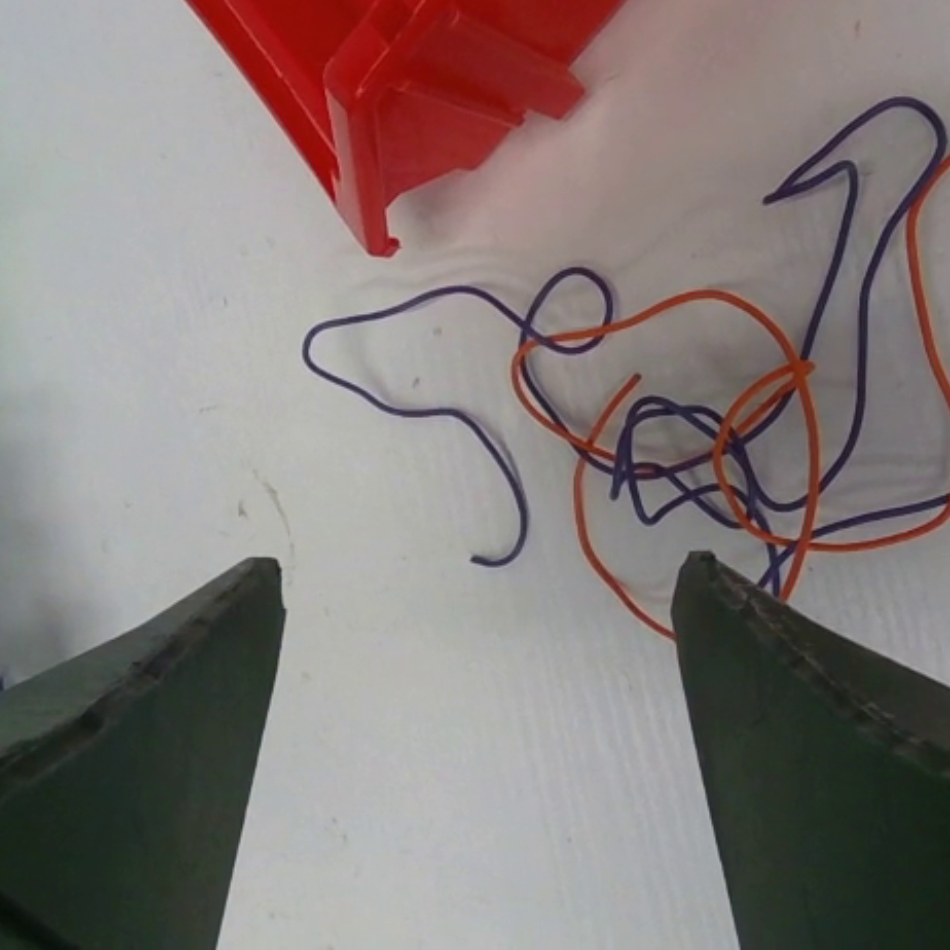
the red bin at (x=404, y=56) left/right of gripper: left
